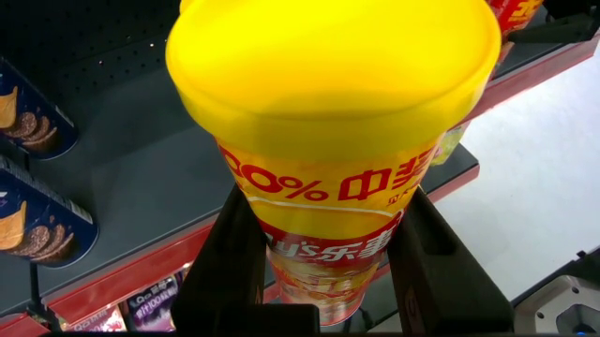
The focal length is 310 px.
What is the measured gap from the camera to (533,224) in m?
1.35

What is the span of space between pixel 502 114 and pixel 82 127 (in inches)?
72.73

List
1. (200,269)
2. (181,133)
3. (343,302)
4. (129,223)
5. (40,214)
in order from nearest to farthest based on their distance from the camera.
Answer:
(200,269), (343,302), (40,214), (129,223), (181,133)

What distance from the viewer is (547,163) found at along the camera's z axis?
1.49 m

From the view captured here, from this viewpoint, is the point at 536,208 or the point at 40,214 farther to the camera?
the point at 536,208

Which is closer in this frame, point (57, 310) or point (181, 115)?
point (57, 310)

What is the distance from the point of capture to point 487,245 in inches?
51.13

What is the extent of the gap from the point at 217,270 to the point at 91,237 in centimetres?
32.9

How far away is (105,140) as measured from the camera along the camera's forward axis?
41.5 centimetres

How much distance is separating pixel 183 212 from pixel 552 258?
1.49m

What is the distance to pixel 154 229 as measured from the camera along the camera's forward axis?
0.34 m

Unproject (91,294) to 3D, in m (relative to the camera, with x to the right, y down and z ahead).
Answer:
(-0.215, 0.125, 0.322)

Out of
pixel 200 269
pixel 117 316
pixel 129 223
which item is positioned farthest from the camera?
pixel 117 316

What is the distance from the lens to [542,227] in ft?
4.40

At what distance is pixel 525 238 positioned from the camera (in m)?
1.32

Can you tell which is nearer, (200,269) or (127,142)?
(200,269)

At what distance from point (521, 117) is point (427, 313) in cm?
196.3

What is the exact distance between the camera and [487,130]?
157.3 centimetres

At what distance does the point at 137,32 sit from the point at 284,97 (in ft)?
1.61

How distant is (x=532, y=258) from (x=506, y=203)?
0.827 ft

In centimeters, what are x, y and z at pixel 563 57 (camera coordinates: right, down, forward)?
(43.0, -19.0, 49.3)

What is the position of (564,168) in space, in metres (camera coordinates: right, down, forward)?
(1.293, -0.034, 1.477)

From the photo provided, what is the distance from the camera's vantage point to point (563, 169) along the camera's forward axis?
1472 mm
